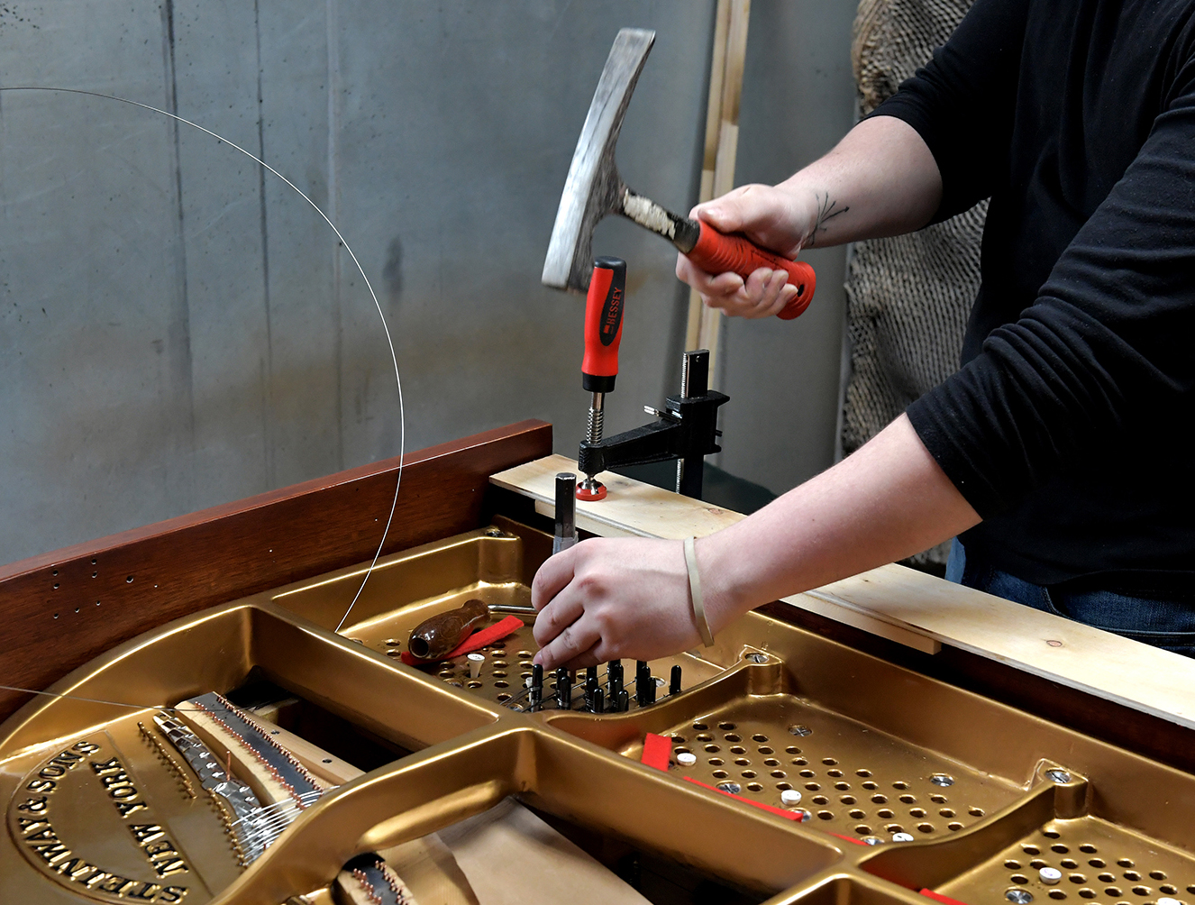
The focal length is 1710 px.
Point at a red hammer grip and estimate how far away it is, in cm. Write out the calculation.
Pixel: (751, 262)
Opposite edges: (697, 241), (813, 292)
Apparent size = sqrt((813 - 697)^2 + (292 - 241)^2) = 127 px
True size ≈ 9.4 cm
Distance = focal length * true size / apparent size = 1710 * 9.4 / 127 = 126.6 cm
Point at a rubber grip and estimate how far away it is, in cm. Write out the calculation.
Pixel: (604, 323)
Opposite edges: (597, 390), (609, 257)
Apparent size = sqrt((609 - 597)^2 + (390 - 257)^2) = 134 px
True size ≈ 10.0 cm
Distance = focal length * true size / apparent size = 1710 * 10.0 / 134 = 127.6 cm
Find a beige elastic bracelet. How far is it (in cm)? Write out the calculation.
Pixel: (697, 592)
Opposite edges: (688, 537), (706, 645)
Apparent size = sqrt((706 - 688)^2 + (645 - 537)^2) = 109 px
True size ≈ 6.7 cm
Distance = focal length * true size / apparent size = 1710 * 6.7 / 109 = 105.1 cm
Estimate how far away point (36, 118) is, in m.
1.547
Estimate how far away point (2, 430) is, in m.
1.603
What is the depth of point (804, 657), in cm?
113.1
